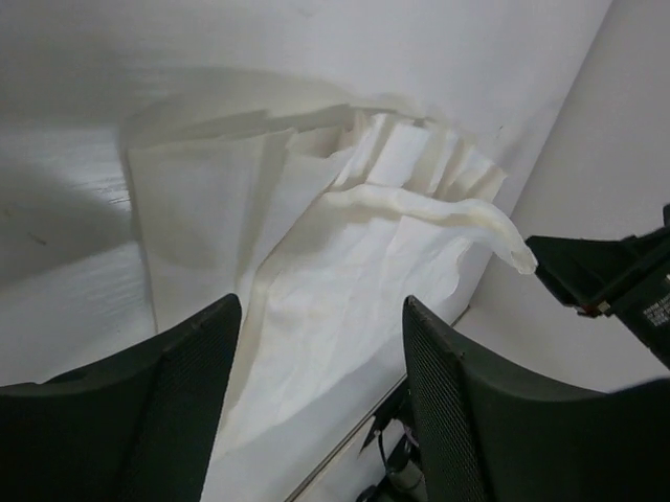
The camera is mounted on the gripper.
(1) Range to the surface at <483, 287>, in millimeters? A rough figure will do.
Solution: 847
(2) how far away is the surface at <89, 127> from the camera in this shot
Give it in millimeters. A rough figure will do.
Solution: 115
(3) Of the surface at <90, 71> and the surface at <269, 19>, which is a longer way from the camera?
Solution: surface at <269, 19>
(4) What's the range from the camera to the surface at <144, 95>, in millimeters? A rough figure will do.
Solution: 123
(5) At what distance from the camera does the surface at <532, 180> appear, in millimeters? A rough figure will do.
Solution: 724
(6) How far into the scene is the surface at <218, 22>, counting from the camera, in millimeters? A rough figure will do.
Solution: 130
